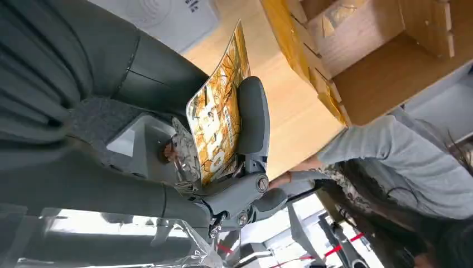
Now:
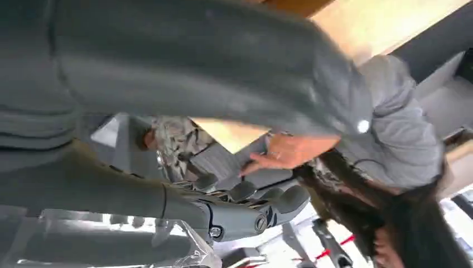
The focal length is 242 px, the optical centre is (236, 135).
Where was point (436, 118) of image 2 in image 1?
[450, 115]
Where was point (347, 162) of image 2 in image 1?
[386, 185]
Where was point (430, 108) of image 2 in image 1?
[444, 104]
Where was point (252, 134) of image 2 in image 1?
[291, 162]
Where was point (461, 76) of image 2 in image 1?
out of view
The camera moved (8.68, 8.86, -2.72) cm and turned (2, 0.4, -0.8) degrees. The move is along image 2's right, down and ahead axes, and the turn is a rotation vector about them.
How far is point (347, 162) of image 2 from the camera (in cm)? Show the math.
Match in image 1: (386, 185)
Lens distortion: small
Corrected for the turn = (386, 185) rotated by (-2, -0.4, 0.8) degrees = (384, 196)
Parallax in x = 384 - 347 = 37 px
Pixels from centre = 384 - 236 = 148 px
Depth = (focal length * move right - pixels from centre * move ahead) / parallax = (242 * 8.68 - 148 * (-2.72)) / 37 = (2100.56 - (-402.56)) / 37 = 2503.12 / 37 = 67.7 cm
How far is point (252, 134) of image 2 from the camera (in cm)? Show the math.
Match in image 1: (291, 162)
Lens distortion: small
Corrected for the turn = (291, 162) rotated by (-2, -0.4, 0.8) degrees = (289, 171)
Parallax in x = 289 - 252 = 37 px
Pixels from centre = 289 - 236 = 53 px
Depth = (focal length * move right - pixels from centre * move ahead) / parallax = (242 * 8.68 - 53 * (-2.72)) / 37 = (2100.56 - (-144.16)) / 37 = 2244.72 / 37 = 60.7 cm
